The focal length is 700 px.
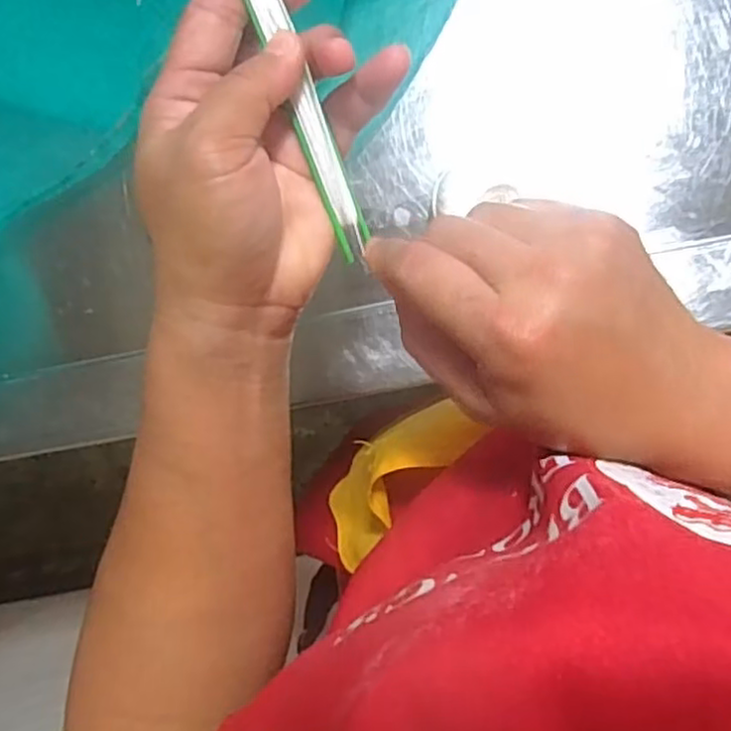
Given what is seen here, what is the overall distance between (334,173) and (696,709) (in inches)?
7.79

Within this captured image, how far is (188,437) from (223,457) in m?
0.017

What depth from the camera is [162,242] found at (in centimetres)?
23.6

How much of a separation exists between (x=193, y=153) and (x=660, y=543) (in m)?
0.175

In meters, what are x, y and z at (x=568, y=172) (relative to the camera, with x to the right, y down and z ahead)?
(0.127, -0.121, 0.424)

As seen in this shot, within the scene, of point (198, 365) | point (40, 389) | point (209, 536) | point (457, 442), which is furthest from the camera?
point (40, 389)

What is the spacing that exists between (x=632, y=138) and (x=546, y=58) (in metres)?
0.075

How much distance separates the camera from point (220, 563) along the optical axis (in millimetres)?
283

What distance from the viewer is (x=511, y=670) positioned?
0.159m

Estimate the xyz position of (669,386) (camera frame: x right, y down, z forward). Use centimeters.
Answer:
(9.9, 0.6, 22.8)

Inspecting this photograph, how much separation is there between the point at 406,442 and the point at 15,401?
0.914 feet

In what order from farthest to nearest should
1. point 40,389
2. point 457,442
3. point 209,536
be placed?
1. point 40,389
2. point 457,442
3. point 209,536

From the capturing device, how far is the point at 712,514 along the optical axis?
0.193 metres

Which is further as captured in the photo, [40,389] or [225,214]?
[40,389]

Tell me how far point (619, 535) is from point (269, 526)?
0.533 feet

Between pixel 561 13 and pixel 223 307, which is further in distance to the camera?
pixel 561 13

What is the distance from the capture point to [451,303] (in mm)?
214

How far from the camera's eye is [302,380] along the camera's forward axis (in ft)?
1.401

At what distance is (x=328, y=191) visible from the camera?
260mm

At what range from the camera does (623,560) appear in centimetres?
16.6

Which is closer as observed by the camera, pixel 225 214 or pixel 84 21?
pixel 225 214

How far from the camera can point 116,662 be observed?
0.951 feet

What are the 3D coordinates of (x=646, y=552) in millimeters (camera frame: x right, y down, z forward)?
(66, 43, 167)
